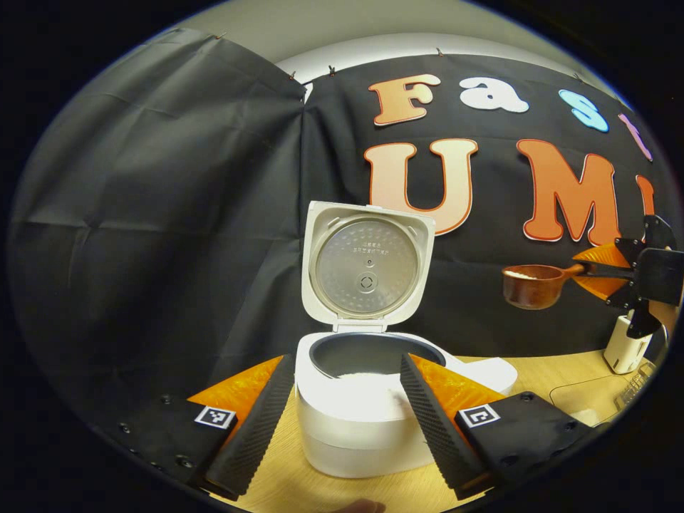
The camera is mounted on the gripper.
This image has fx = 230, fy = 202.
Query: What's the depth of the rice cooker at (x=359, y=420) in this frame?
Result: Its depth is about 0.106 m.
Query: Distance from the rice cooker at (x=359, y=420) to the surface at (x=514, y=172)?
Result: About 0.631 m apart.
Query: How far is the surface at (x=336, y=157) from me, looking through this camera?
Result: I'd estimate 0.782 m.
